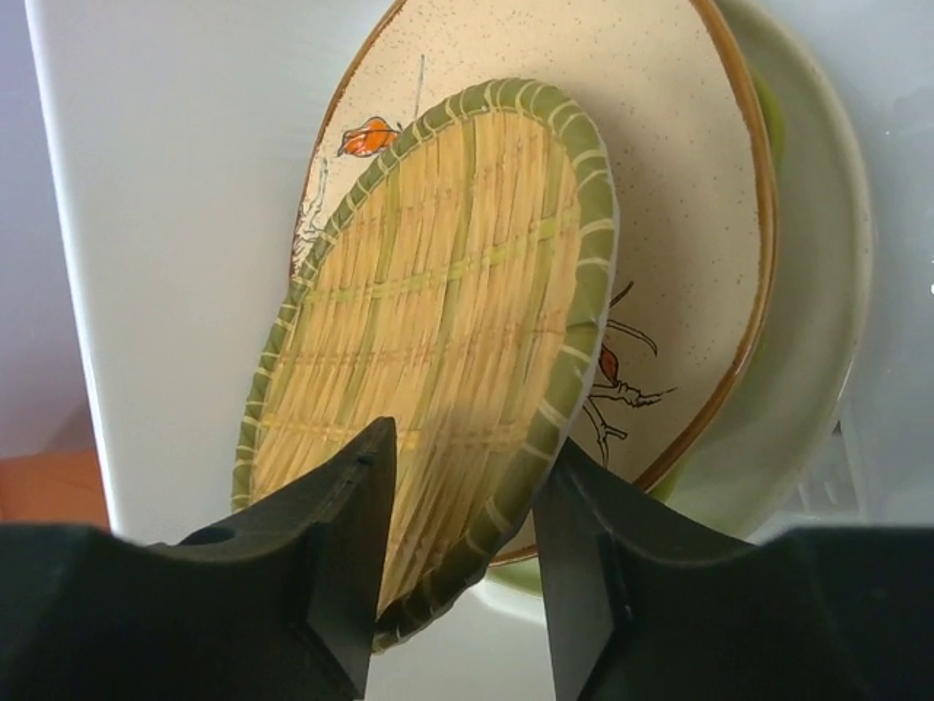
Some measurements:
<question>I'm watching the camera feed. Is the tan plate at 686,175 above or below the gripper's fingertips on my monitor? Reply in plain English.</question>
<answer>The tan plate at 686,175 appears above the gripper's fingertips in the photo.</answer>
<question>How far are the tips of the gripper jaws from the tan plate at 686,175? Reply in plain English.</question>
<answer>Estimated at 8.3 centimetres.</answer>
